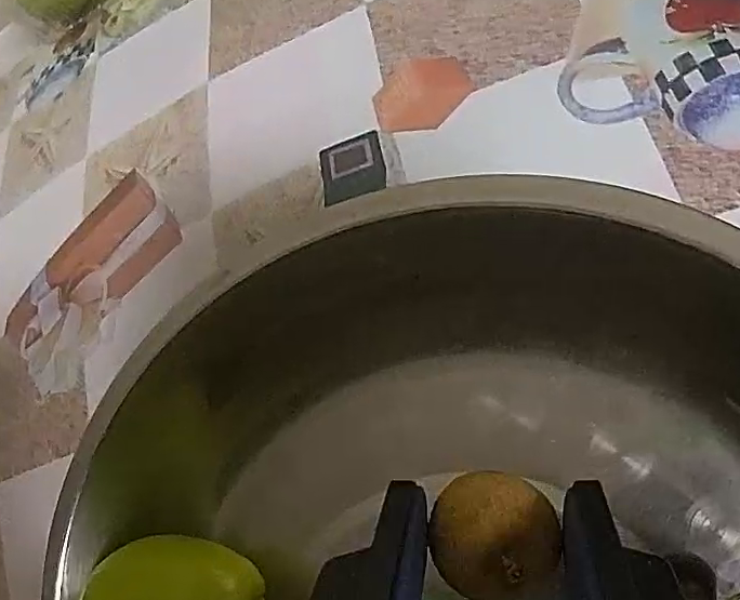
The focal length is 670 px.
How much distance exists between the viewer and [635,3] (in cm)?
17.4

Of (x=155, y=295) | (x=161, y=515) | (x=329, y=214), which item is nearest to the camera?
(x=329, y=214)

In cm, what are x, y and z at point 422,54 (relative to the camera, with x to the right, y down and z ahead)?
(1.5, -7.8, 20.1)

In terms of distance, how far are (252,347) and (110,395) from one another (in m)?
0.043

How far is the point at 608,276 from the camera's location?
5.26 inches

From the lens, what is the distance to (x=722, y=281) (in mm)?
114

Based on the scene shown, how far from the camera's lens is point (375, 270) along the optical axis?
0.515 feet

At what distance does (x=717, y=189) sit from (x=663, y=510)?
8.0 cm

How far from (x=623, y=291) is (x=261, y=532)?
113 mm

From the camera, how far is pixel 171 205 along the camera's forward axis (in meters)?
0.229

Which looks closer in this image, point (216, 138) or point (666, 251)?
point (666, 251)

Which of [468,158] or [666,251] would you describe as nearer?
[666,251]

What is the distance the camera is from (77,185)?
0.262 meters

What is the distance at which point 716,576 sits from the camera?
0.389 ft

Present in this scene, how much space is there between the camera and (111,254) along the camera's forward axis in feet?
0.776

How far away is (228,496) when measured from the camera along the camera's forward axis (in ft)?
0.585

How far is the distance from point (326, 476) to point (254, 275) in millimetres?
55

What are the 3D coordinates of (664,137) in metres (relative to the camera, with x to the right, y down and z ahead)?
(0.076, -0.044, 0.157)

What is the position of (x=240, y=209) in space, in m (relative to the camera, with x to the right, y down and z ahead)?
(-0.042, -0.029, 0.212)

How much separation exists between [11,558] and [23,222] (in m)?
0.145

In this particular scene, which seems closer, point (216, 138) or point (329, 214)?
point (329, 214)

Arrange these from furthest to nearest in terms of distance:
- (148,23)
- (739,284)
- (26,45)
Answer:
1. (26,45)
2. (148,23)
3. (739,284)

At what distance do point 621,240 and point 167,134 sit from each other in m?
0.183
